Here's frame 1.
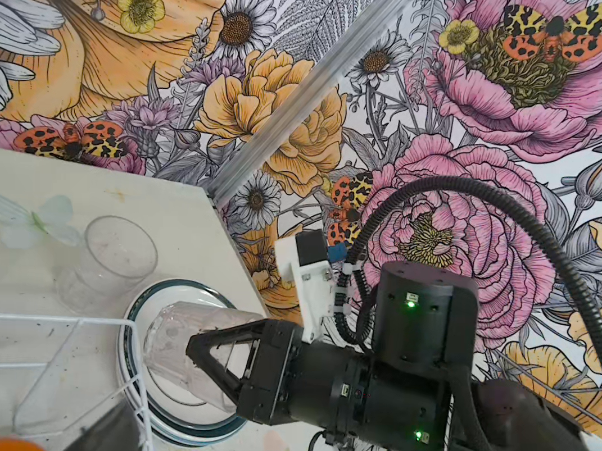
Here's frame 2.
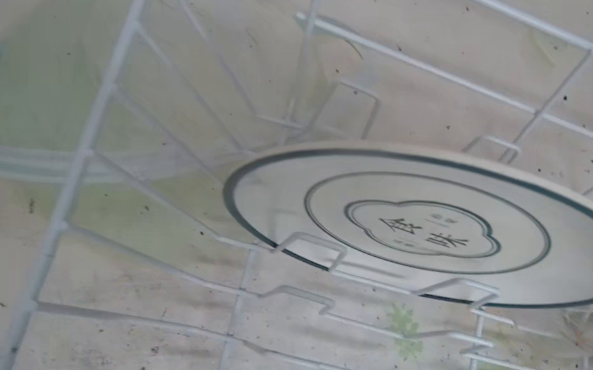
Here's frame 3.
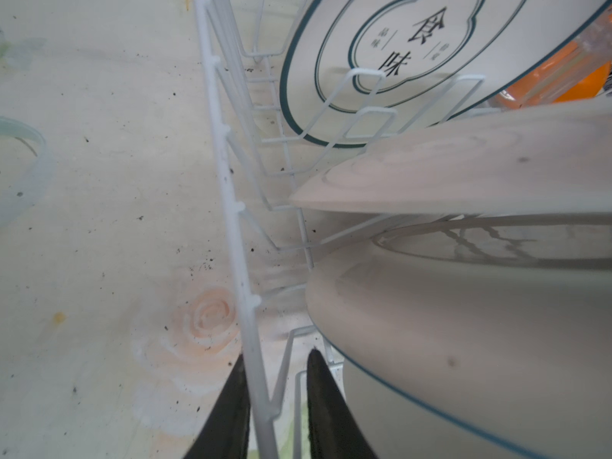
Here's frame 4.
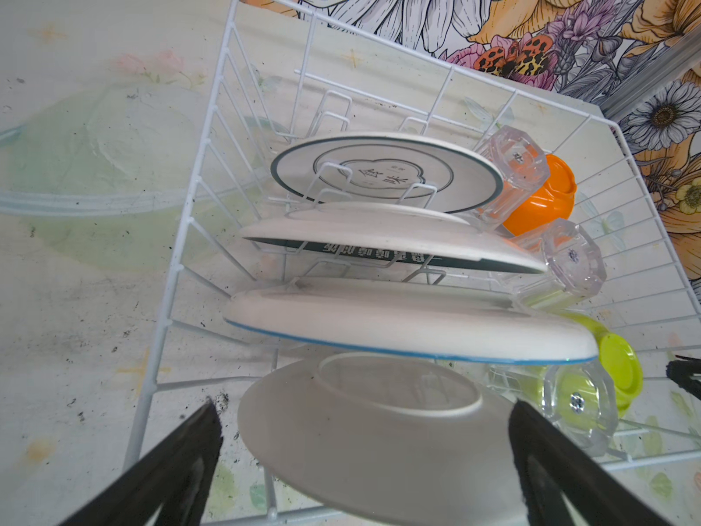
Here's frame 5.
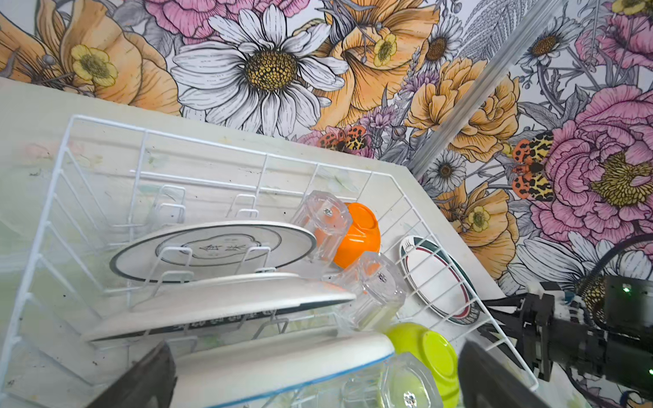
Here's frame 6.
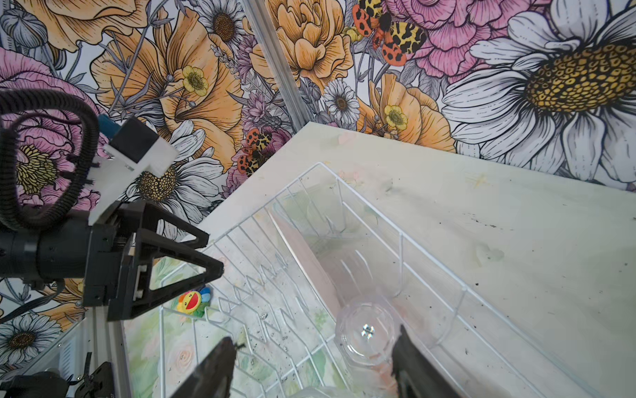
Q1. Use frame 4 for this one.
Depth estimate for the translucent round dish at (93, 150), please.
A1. 27.3 centimeters.

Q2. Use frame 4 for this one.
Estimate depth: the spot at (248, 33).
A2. 37.7 centimeters.

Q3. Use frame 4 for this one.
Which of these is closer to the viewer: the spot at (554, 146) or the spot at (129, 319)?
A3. The spot at (129, 319).

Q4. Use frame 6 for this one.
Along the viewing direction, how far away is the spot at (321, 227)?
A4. 47.8 centimeters.

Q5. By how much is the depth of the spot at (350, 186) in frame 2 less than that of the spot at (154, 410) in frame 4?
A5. 6.0 centimeters.

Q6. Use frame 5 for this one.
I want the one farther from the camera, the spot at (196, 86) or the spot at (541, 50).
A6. The spot at (541, 50).

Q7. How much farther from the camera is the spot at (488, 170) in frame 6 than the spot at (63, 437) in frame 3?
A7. 29.7 centimeters.

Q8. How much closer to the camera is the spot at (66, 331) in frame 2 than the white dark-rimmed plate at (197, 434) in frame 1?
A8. 16.9 centimeters.

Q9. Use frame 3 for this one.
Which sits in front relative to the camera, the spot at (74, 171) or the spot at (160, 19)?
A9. The spot at (74, 171).

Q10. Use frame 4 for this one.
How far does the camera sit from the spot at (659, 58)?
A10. 54.0 centimeters.

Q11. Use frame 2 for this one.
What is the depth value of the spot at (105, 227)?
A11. 28.0 centimeters.

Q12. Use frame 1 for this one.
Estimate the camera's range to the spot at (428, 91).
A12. 64.9 centimeters.

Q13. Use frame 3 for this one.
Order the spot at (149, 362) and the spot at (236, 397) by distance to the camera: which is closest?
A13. The spot at (236, 397).

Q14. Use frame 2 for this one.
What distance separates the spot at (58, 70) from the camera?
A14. 30.8 centimeters.

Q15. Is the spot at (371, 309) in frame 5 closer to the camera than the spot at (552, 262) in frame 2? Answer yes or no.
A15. No.

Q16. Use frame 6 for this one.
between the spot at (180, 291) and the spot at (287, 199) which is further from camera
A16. The spot at (287, 199).

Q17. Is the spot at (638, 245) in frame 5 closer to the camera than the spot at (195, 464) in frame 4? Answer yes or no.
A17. No.

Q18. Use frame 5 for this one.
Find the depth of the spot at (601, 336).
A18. 39.2 centimeters.

